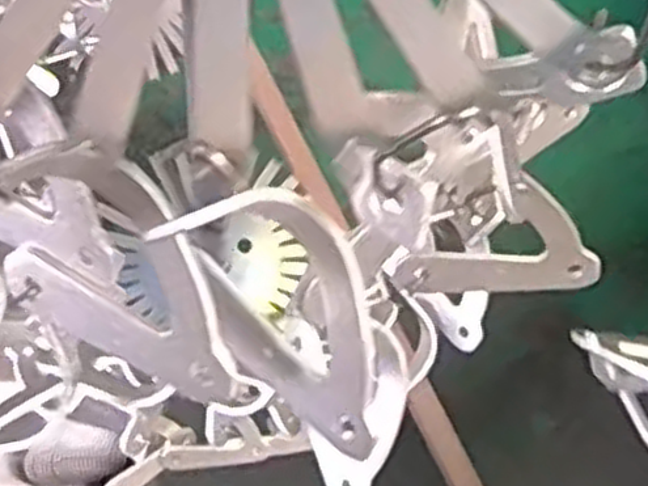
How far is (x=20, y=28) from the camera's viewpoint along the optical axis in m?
0.159

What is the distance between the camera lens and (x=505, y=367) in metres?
1.311

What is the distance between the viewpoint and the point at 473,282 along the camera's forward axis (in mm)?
389

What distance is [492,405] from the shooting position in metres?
1.307

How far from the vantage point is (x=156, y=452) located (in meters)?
0.672

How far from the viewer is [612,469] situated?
134.0 centimetres
